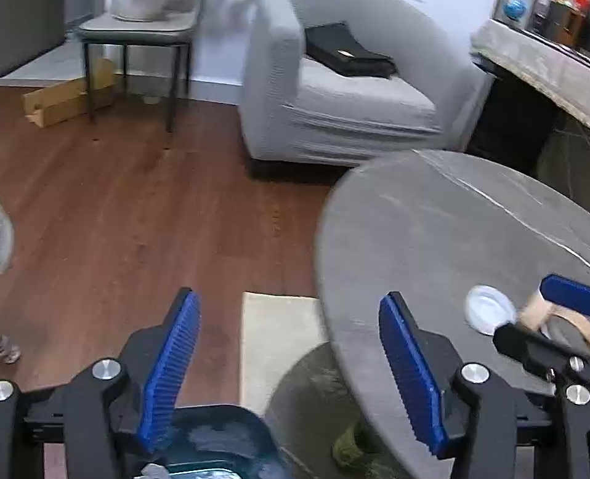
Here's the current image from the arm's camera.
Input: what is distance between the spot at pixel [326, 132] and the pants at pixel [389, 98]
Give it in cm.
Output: not in this picture
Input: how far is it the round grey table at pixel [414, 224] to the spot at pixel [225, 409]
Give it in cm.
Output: 29.0 cm
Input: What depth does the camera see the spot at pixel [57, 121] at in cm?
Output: 128.9 cm
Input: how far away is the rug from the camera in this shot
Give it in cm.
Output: 80.4 cm
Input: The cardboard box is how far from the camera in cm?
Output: 135.1 cm
